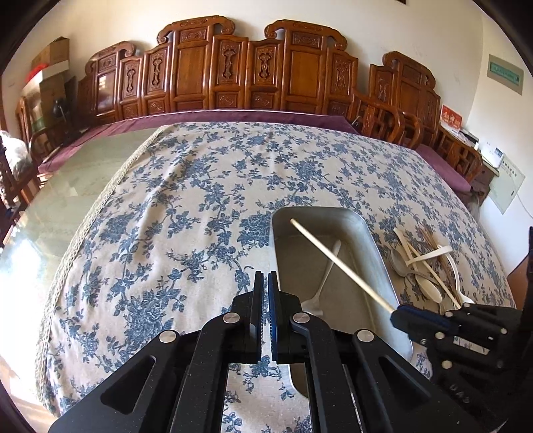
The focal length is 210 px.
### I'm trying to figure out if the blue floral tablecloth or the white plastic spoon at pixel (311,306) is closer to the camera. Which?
the white plastic spoon

